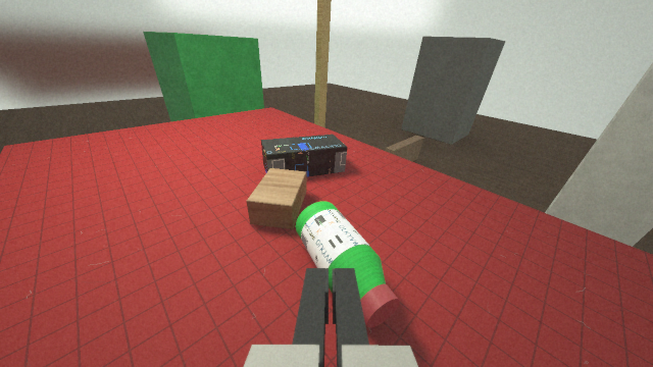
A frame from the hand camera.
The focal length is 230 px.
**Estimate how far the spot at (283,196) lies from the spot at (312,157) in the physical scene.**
11 centimetres

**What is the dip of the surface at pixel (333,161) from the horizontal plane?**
90°

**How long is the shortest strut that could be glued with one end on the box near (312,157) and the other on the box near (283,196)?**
2 centimetres

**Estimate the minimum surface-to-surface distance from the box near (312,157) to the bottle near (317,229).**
13 centimetres

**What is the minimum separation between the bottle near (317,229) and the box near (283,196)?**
2 centimetres

